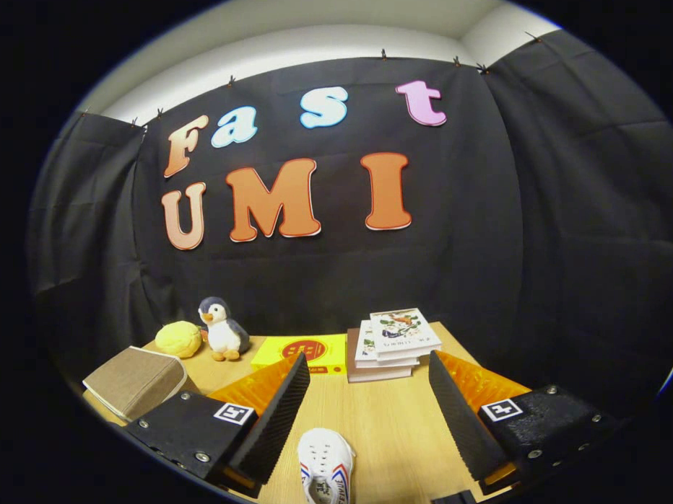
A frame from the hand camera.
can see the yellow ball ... Yes
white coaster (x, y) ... White coaster not found
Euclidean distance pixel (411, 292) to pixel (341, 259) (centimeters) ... 28.2
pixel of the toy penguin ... (222, 329)
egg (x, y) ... Not found
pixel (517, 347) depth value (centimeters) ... 71.0
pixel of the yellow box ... (309, 348)
